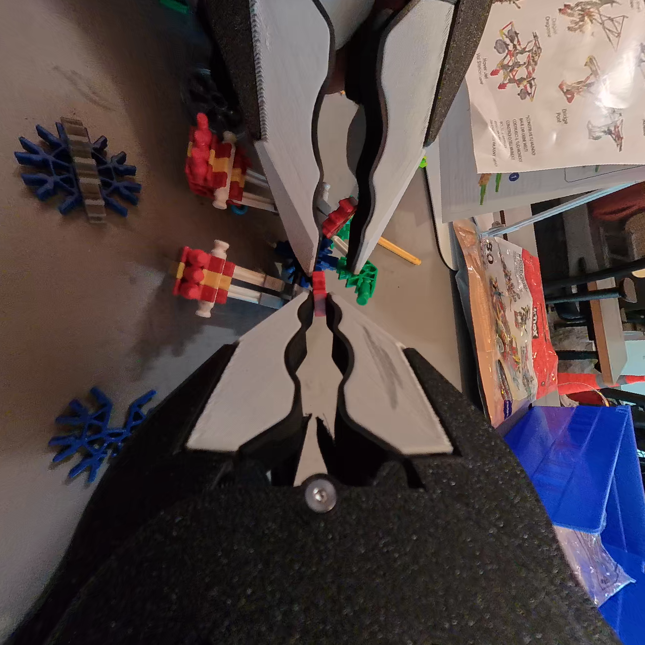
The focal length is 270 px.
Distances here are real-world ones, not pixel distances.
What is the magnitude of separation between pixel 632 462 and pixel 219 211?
1.854 feet

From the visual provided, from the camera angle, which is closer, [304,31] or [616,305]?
[304,31]

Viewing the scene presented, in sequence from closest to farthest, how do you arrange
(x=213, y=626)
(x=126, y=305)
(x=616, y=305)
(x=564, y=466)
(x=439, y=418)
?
(x=213, y=626), (x=439, y=418), (x=126, y=305), (x=564, y=466), (x=616, y=305)

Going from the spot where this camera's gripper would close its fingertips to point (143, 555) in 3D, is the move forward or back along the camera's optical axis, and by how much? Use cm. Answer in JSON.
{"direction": "back", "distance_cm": 10.9}

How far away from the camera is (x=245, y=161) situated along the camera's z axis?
0.127 meters

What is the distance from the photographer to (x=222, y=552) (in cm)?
4.4

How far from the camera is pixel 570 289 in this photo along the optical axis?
124.7 cm

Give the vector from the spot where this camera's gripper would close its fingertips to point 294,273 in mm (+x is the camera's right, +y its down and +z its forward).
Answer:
(-16, -13, 1)

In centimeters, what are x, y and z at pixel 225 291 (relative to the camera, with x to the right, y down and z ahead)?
(-4.3, -1.4, 12.1)

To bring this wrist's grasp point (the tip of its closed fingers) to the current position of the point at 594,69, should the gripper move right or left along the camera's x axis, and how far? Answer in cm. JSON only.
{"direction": "right", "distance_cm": 16.4}

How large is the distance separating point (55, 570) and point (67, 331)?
88 millimetres

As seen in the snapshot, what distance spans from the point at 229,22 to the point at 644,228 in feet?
6.813

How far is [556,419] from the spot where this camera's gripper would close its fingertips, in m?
0.408

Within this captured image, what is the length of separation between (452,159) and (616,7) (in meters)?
0.111

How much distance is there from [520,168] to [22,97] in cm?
24.4

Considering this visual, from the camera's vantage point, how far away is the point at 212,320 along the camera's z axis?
144 mm

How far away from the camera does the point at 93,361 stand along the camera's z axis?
0.113 m

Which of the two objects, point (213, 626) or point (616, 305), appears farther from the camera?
point (616, 305)

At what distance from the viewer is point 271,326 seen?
0.105 metres

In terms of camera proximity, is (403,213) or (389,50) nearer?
(389,50)

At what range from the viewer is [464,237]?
312 millimetres

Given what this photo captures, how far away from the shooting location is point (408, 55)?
95 millimetres

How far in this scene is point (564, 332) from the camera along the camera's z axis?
3.395 metres

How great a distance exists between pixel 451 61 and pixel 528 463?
1.125 feet

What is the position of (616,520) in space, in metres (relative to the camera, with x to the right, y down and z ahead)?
(0.406, 0.272, 0.373)

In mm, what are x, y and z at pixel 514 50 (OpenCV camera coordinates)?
(120, -170, 169)

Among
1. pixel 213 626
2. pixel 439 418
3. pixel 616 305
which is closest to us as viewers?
pixel 213 626
